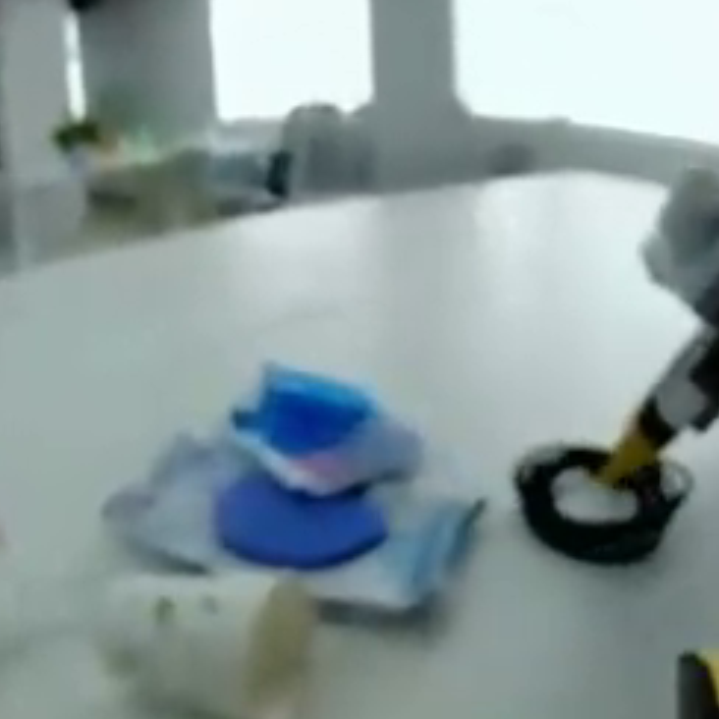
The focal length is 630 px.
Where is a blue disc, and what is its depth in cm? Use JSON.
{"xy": [278, 528], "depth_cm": 36.2}
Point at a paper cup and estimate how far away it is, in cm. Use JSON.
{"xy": [213, 646], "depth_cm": 22.9}
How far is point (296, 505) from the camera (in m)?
0.383
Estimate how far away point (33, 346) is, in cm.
70.8
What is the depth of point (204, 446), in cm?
44.1
